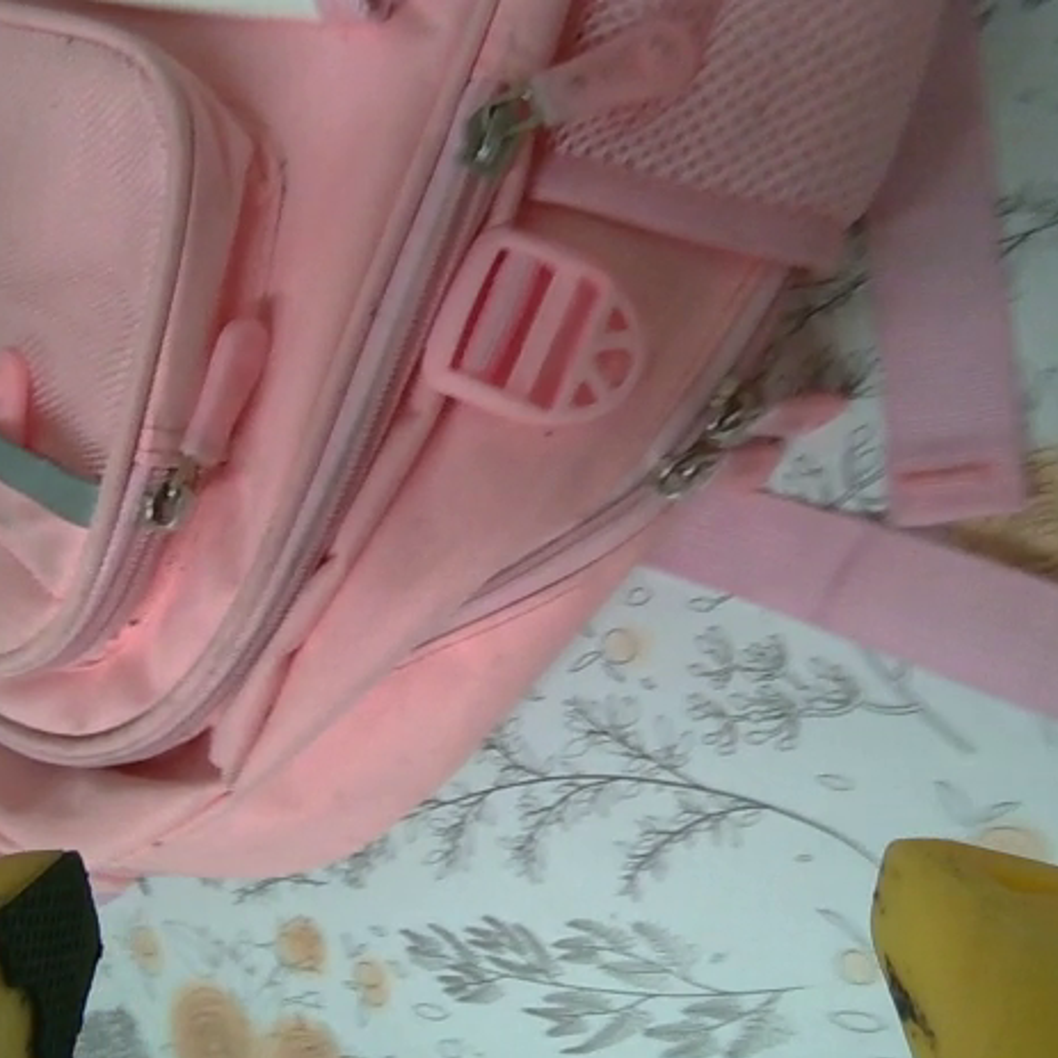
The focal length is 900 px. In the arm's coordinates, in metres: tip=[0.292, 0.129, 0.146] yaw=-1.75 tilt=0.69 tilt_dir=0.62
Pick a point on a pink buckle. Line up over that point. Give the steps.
Pink buckle: pixel (531, 330)
Spot straight below the gripper: (768, 707)
Offset right in the image ~ -0.027 m
Offset up in the image ~ 0.078 m
Image right, in the arm's axes = (cos(yaw), sin(yaw)) = (cos(-1.75), sin(-1.75)) = (-0.178, -0.984)
Image up, in the arm's axes = (-sin(yaw), cos(yaw)) = (0.984, -0.178)
Move = offset right * image right + offset up * image up = -0.027 * (-0.178, -0.984) + 0.078 * (0.984, -0.178) = (0.082, 0.013) m
Target = tip + move = (0.292, 0.129) + (0.082, 0.013) = (0.374, 0.142) m
Length of the move = sqrt(0.082**2 + 0.013**2) = 0.083 m
Lined up to begin with (within 0.02 m)? 0.083 >= 0.02, so no
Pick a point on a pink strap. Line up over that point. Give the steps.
Pink strap: pixel (922, 595)
Spot straight below the gripper: (768, 707)
Offset right in the image ~ 0.033 m
Offset up in the image ~ 0.026 m
Image right, in the arm's axes = (cos(yaw), sin(yaw)) = (cos(-1.75), sin(-1.75)) = (-0.178, -0.984)
Image up, in the arm's axes = (-sin(yaw), cos(yaw)) = (0.984, -0.178)
Move = offset right * image right + offset up * image up = 0.033 * (-0.178, -0.984) + 0.026 * (0.984, -0.178) = (0.020, -0.037) m
Target = tip + move = (0.292, 0.129) + (0.020, -0.037) = (0.312, 0.092) m
Length of the move = sqrt(0.020**2 + (-0.037)**2) = 0.042 m
Lined up to begin with (within 0.02 m)? 0.042 >= 0.02, so no
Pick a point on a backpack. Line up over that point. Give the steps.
Backpack: pixel (190, 414)
Spot straight below the gripper: (768, 707)
Offset right in the image ~ -0.091 m
Offset up in the image ~ 0.065 m
Image right, in the arm's axes = (cos(yaw), sin(yaw)) = (cos(-1.75), sin(-1.75)) = (-0.178, -0.984)
Image up, in the arm's axes = (-sin(yaw), cos(yaw)) = (0.984, -0.178)
Move = offset right * image right + offset up * image up = -0.091 * (-0.178, -0.984) + 0.065 * (0.984, -0.178) = (0.080, 0.078) m
Target = tip + move = (0.292, 0.129) + (0.080, 0.078) = (0.372, 0.207) m
Length of the move = sqrt(0.080**2 + 0.078**2) = 0.112 m
Lined up to begin with (within 0.02 m)? 0.112 >= 0.02, so no
